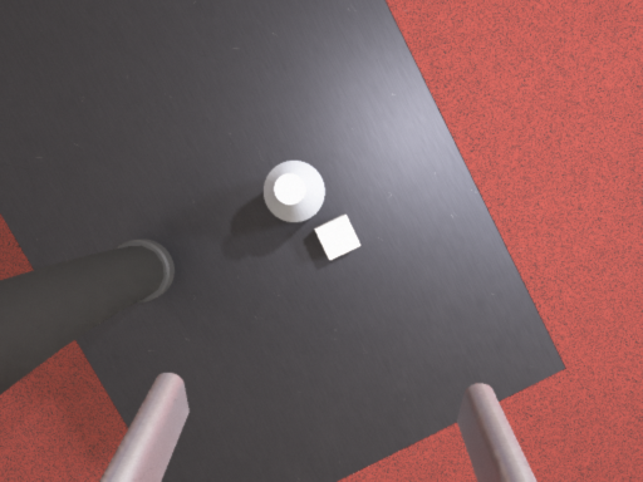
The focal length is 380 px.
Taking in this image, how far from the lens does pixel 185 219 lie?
1.807ft

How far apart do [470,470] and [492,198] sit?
865 mm

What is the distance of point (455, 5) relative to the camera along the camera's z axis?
1.10 meters

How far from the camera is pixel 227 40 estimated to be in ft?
1.74

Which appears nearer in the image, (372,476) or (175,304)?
(175,304)

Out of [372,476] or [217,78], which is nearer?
[217,78]

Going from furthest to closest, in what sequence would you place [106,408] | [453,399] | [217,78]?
[106,408]
[453,399]
[217,78]

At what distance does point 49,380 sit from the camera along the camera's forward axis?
119.8 cm

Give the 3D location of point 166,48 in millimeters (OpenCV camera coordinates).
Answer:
(-217, -270, 531)

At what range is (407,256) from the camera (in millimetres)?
554

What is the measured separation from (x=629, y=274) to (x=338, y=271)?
3.616 feet

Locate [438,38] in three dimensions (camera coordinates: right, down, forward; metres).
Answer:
(0.343, -0.592, 1.107)

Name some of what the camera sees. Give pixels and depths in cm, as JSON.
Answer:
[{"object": "bottle", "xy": [294, 191], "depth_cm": 37.1}, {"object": "block", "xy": [337, 236], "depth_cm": 50.6}]

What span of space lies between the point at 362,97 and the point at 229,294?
0.34 metres

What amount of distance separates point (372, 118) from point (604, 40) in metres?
1.03

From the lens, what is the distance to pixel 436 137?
21.25 inches

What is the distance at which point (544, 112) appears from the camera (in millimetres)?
1123

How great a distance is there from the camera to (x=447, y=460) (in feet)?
3.98
